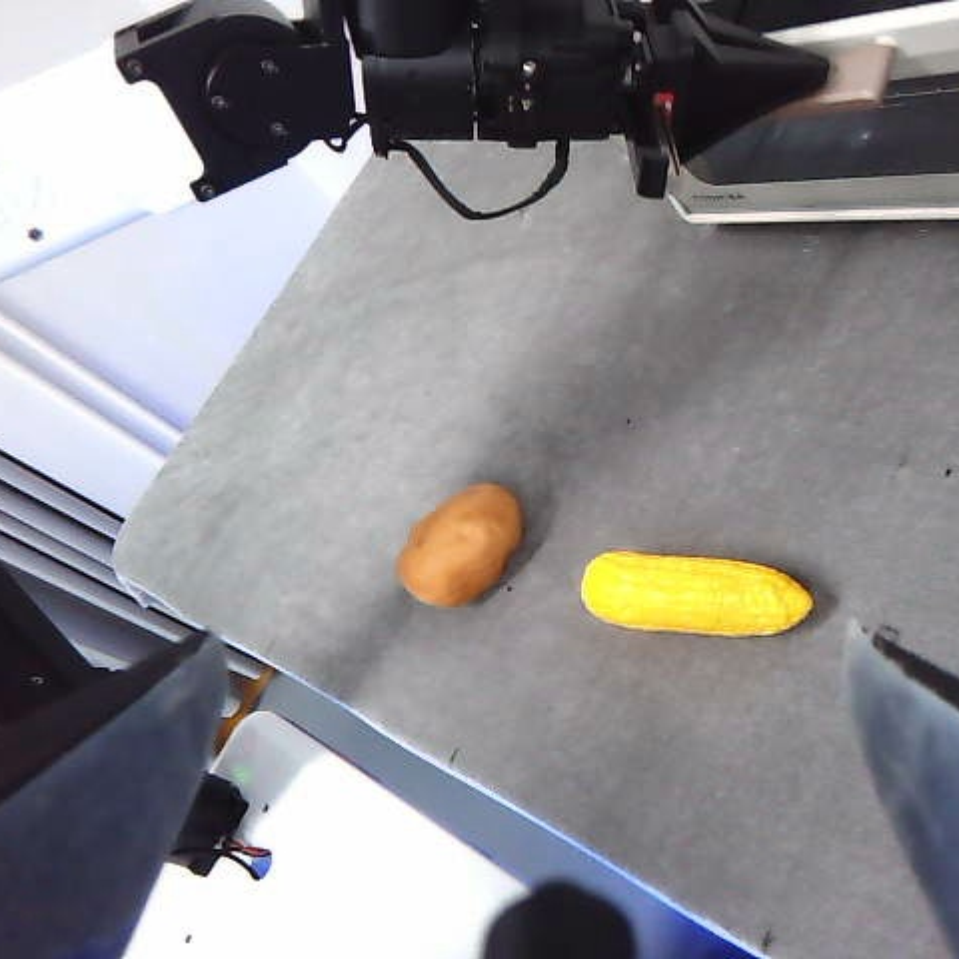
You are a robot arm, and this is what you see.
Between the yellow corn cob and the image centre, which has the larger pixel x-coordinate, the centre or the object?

the object

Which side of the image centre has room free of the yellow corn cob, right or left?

left

